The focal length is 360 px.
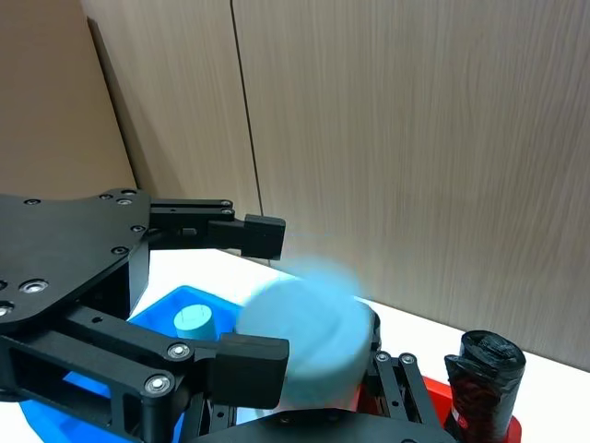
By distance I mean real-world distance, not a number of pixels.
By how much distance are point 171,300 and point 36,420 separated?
212mm

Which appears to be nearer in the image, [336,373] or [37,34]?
[336,373]

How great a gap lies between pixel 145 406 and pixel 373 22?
460mm

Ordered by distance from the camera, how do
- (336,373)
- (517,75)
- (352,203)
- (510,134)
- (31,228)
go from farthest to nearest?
(352,203) > (510,134) > (517,75) > (31,228) > (336,373)

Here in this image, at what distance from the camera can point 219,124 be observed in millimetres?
645

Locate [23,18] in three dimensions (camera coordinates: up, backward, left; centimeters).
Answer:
(36.1, -64.1, 47.9)

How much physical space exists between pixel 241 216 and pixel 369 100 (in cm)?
34.9

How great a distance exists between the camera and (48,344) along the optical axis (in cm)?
9.4

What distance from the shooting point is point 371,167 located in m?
0.509

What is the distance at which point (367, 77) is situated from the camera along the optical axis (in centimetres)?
45.9

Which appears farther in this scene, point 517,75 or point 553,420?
point 553,420

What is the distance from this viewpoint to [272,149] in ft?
1.966

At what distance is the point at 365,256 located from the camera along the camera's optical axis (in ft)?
1.896

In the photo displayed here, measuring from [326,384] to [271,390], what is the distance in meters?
0.026

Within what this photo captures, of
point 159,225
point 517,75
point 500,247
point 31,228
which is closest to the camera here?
point 31,228

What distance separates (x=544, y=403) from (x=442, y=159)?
0.309 m

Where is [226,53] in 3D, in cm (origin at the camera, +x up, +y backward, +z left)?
(26.6, -57.2, 10.6)

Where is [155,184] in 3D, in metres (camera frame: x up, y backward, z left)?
(0.088, -0.847, 0.322)

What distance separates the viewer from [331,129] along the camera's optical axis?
20.50 inches

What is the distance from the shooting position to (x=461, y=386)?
0.293 metres

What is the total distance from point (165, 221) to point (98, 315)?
0.066 m

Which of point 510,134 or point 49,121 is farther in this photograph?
point 49,121

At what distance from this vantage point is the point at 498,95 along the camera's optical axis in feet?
1.259
